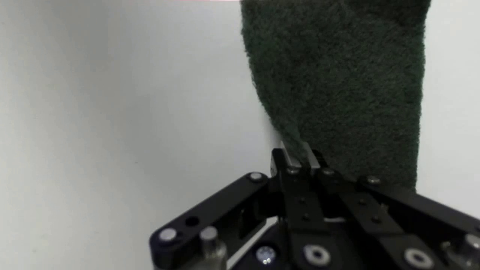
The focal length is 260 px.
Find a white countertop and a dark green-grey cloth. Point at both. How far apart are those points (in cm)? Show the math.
White countertop: pixel (131, 112), depth ≈ 18.0 cm
Dark green-grey cloth: pixel (348, 90), depth ≈ 15.6 cm
Gap in the image plane ≈ 14.3 cm
Depth gap = 18.0 - 15.6 = 2.4 cm
Distance = sqrt(gap in the image plane^2 + depth gap^2) = sqrt(14.3^2 + 2.4^2) = 14.5 cm
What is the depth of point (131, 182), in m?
0.20
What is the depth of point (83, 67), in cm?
17.2
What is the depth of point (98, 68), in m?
0.17
